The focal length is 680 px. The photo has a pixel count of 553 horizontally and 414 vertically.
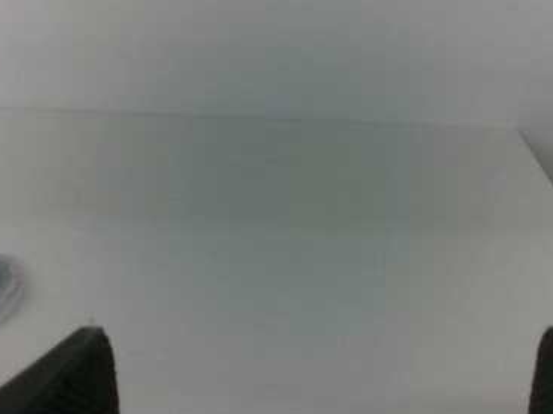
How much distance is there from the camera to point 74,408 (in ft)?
0.326

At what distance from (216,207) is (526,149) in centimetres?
29.8

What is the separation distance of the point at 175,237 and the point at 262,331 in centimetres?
11.5

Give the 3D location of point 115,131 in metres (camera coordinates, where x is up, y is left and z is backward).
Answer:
(0.068, 0.146, -0.616)

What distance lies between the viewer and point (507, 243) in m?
0.468

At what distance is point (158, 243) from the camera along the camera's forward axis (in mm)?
454

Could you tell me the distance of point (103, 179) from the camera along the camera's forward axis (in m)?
0.532

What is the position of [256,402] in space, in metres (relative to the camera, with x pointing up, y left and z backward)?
(-0.095, 0.010, -0.333)

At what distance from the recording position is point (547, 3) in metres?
0.585

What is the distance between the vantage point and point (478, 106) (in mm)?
635

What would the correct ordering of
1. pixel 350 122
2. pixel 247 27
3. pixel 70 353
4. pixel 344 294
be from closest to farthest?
pixel 70 353 → pixel 344 294 → pixel 247 27 → pixel 350 122

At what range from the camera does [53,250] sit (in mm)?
443

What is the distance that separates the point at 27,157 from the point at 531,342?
410mm

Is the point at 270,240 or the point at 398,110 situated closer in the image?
the point at 270,240

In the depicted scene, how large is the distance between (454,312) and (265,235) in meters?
0.137

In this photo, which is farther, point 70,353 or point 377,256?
point 377,256

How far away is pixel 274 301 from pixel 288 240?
0.069 meters

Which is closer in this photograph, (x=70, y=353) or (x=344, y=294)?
(x=70, y=353)

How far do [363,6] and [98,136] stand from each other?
259mm

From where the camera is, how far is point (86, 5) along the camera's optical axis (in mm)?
594

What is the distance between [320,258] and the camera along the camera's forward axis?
44.5cm

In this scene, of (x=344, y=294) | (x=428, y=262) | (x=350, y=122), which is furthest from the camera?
(x=350, y=122)

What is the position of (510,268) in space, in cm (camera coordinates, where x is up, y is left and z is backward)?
(-4.0, -15.1, -44.2)
